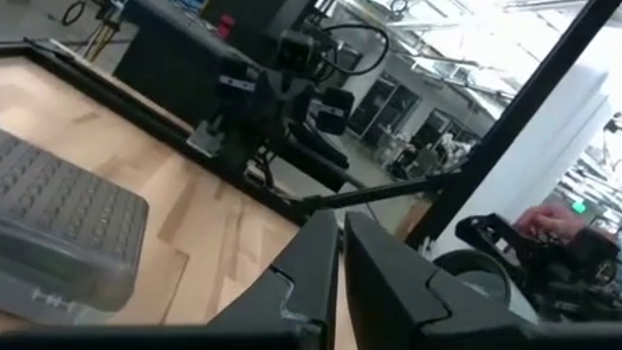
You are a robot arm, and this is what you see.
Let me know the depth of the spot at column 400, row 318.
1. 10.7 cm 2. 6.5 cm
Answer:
2.
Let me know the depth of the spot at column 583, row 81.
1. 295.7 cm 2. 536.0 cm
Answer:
1.
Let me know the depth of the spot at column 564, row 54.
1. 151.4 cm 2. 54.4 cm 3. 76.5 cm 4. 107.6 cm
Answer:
2.
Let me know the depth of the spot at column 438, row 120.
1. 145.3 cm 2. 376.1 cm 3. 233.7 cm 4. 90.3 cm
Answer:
2.
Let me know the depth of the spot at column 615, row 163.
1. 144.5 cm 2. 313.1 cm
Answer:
2.
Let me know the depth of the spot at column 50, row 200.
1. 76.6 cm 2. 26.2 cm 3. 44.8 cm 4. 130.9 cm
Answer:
2.
